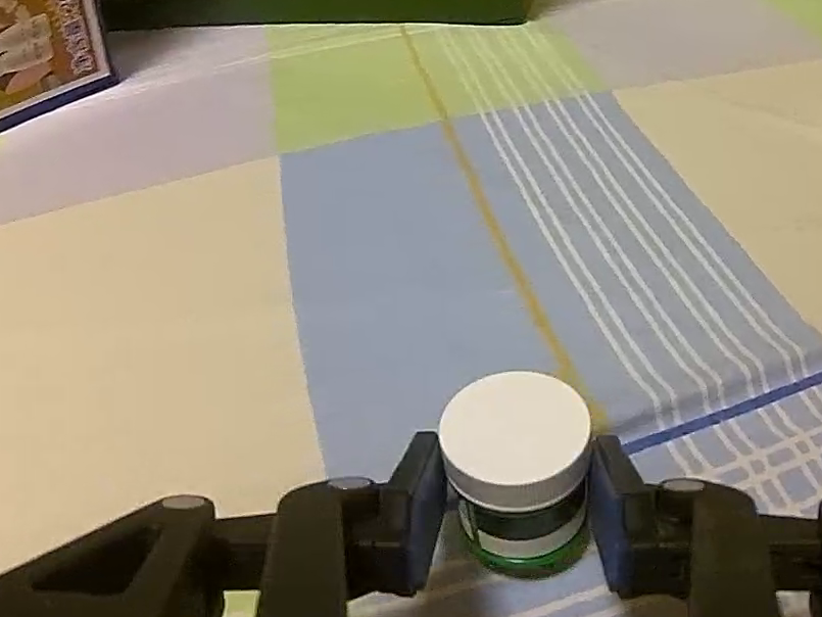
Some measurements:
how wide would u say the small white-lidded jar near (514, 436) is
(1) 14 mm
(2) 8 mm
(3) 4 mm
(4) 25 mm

(4) 25 mm

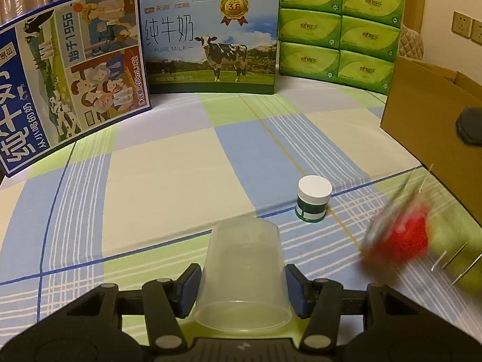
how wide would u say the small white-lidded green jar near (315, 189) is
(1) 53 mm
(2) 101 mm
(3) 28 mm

(3) 28 mm

